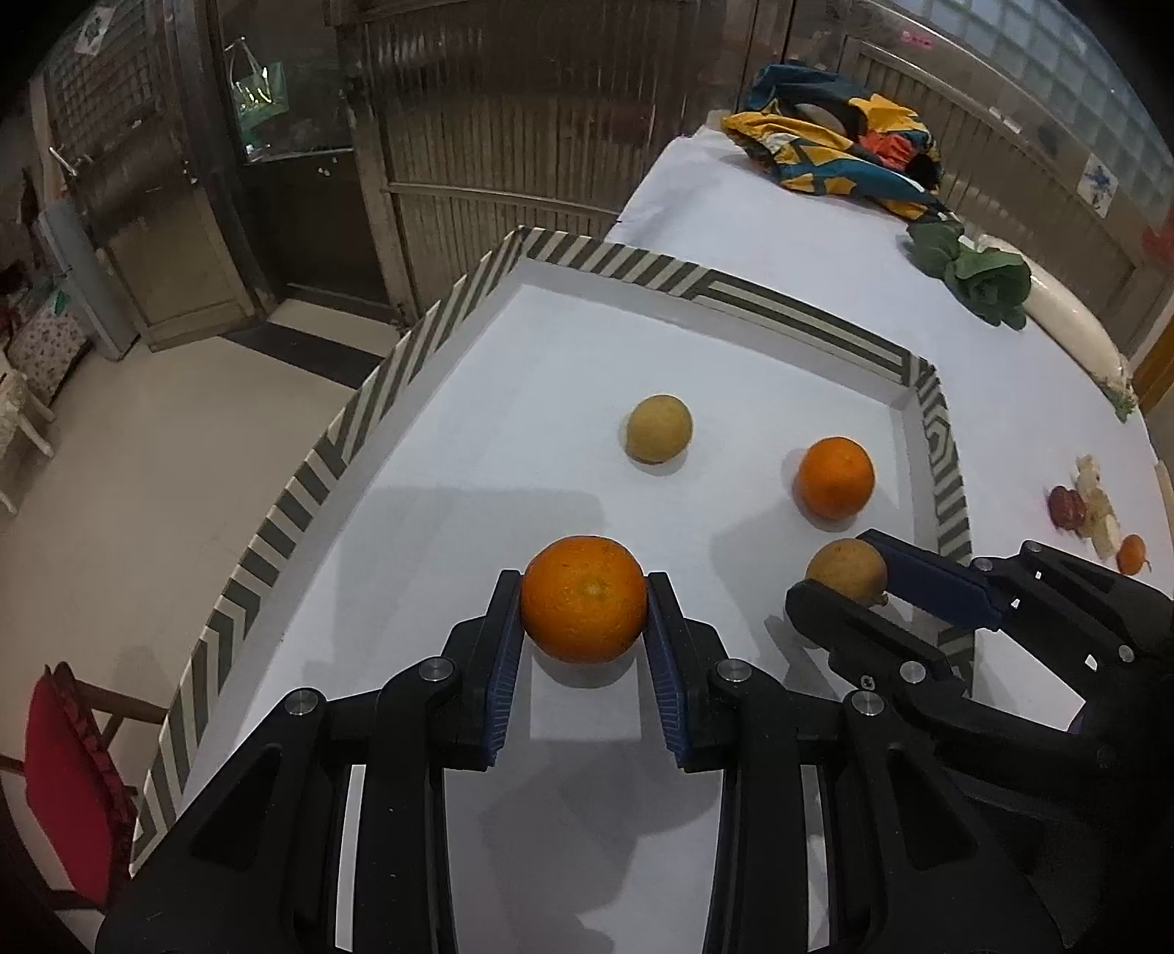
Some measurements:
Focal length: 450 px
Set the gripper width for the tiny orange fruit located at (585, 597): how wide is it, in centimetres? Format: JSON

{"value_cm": 3.1}

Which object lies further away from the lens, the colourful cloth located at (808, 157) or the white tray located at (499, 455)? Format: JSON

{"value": "colourful cloth"}

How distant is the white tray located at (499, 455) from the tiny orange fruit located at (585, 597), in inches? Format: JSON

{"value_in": 3.3}

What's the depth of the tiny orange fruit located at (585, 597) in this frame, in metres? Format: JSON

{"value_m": 0.102}

